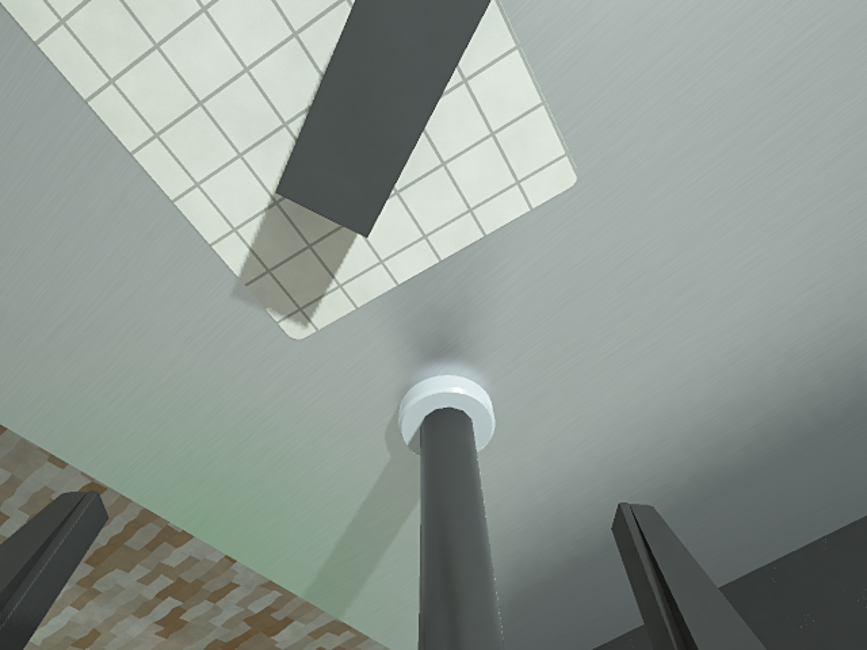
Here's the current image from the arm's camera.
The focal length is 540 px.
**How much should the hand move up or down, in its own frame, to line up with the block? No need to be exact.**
Up: 1 inch

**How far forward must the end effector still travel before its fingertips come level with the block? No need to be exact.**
10 inches

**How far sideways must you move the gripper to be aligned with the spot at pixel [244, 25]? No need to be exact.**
Left: 4 inches

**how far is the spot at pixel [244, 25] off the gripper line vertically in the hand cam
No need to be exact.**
Up: 3 inches

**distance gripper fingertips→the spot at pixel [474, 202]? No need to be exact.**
14 inches

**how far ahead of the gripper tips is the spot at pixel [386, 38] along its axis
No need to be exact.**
10 inches

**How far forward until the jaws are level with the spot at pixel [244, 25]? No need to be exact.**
13 inches

